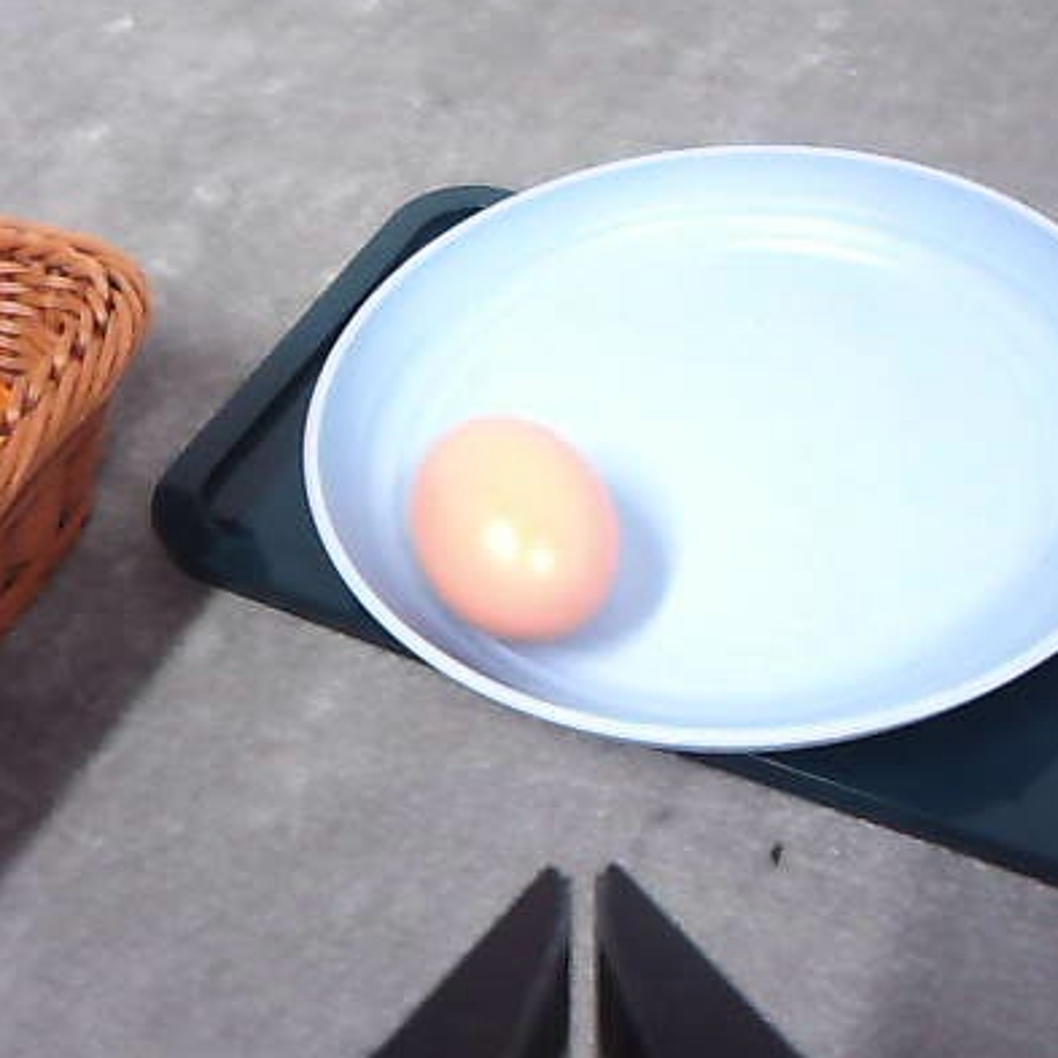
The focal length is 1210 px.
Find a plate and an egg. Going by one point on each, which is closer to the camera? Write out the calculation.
Plate: at (873, 413), depth ≈ 30.4 cm
Egg: at (515, 526), depth ≈ 24.8 cm
Depths: 24.8 < 30.4
Closer to the camera: egg
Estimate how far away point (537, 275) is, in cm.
33.4
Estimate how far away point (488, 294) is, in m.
0.330
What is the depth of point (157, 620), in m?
0.297
